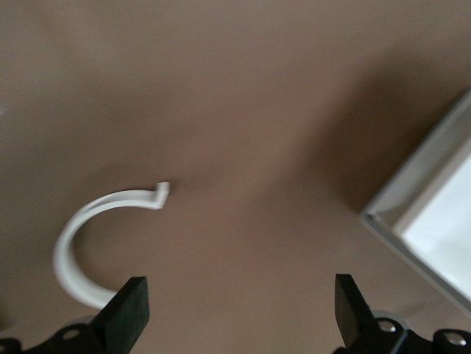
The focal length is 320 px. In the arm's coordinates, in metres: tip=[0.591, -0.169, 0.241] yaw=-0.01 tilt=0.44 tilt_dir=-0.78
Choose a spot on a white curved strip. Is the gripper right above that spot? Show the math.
White curved strip: at (94, 296)
Where the gripper would land: (189, 140)
Error right in the image ~ -0.138 m
Error up in the image ~ -0.182 m
Image right, in the arm's axes = (cos(yaw), sin(yaw)) = (cos(-0.01), sin(-0.01)) = (1.000, -0.010)
Image up, in the arm's axes = (-sin(yaw), cos(yaw)) = (0.010, 1.000)
Move = error right * image right + error up * image up = -0.138 * (1.000, -0.010) + (-0.182) * (0.010, 1.000) = (-0.140, -0.181) m
Target = tip + move = (0.591, -0.169) + (-0.140, -0.181) = (0.451, -0.350) m
Distance to move = sqrt((-0.140)**2 + (-0.181)**2) = 0.229 m
Lined up (within 0.02 m)? 0.229 >= 0.02, so no
